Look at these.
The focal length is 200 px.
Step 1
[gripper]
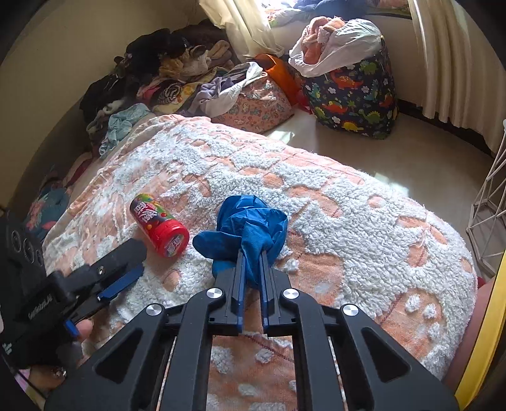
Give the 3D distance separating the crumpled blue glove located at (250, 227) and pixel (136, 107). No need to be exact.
54 inches
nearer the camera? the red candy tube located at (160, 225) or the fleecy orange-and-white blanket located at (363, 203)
the fleecy orange-and-white blanket
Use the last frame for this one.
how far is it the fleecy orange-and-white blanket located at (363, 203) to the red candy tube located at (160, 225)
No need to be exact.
6 inches
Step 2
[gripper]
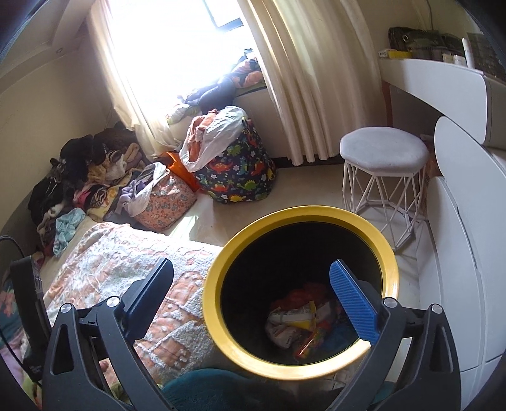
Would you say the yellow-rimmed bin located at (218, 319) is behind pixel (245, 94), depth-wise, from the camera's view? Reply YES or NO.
NO
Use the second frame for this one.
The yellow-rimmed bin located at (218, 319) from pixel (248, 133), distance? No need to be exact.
41 inches
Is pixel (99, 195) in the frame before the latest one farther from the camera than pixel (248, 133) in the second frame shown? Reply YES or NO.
NO
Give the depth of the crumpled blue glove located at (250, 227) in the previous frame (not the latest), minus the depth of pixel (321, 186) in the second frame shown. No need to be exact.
-41 inches
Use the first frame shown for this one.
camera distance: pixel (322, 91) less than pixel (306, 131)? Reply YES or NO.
YES
